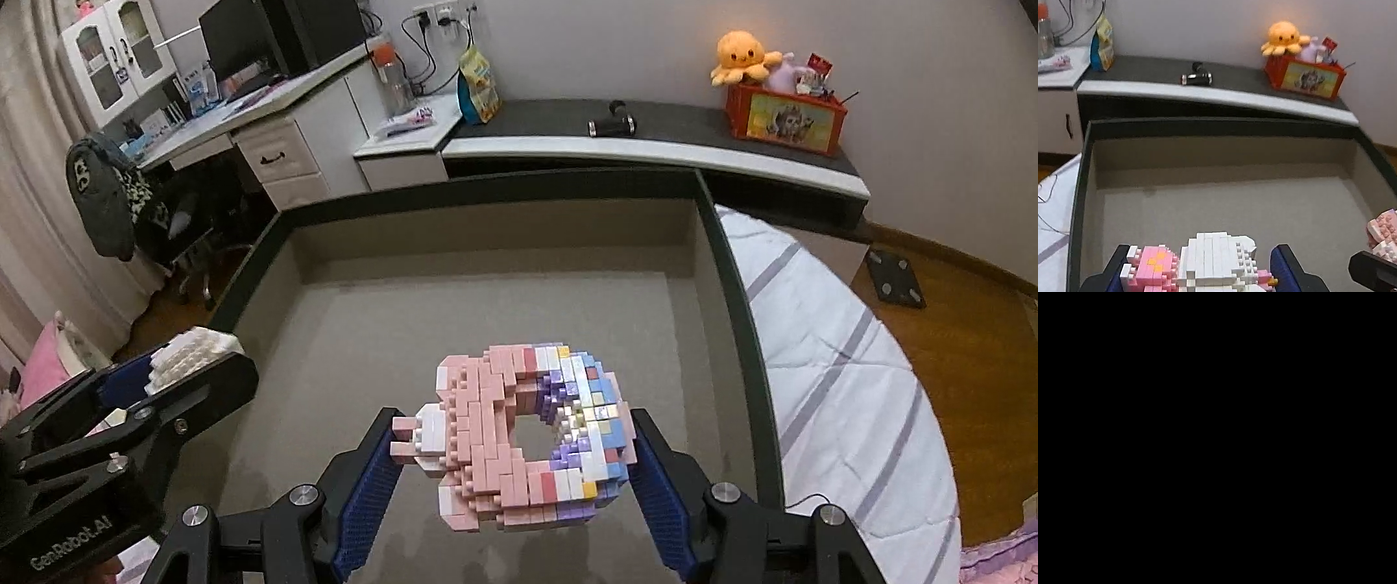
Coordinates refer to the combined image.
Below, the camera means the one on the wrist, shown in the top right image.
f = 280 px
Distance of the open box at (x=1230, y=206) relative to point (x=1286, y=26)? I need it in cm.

104.0 centimetres

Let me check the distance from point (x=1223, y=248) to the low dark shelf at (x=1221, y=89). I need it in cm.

100.5 centimetres

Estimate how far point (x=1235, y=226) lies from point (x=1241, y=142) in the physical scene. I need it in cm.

7.9 centimetres

